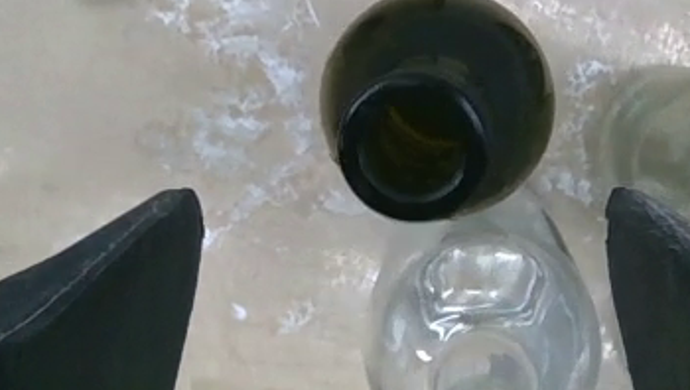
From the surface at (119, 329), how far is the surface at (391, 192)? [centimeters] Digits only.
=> 6.6
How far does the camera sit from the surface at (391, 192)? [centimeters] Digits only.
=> 16.4
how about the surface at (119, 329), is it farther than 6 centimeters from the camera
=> yes
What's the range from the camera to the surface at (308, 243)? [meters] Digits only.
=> 0.472
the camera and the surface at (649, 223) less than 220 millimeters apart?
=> yes
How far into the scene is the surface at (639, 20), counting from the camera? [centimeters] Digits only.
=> 42.7
